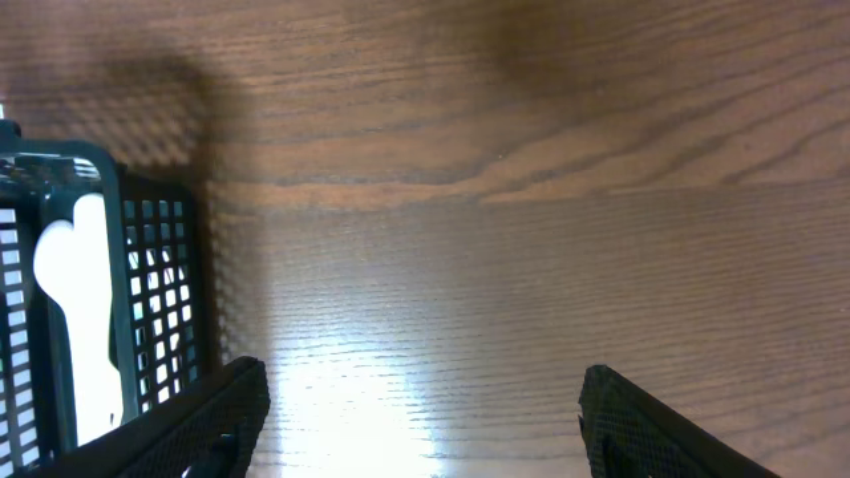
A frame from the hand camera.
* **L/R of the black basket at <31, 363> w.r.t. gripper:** left
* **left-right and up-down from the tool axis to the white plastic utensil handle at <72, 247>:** 22 cm to the left / 4 cm down
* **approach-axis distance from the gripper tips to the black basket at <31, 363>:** 13 cm
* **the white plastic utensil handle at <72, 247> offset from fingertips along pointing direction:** 16 cm
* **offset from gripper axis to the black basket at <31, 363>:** 24 cm to the left / 11 cm down
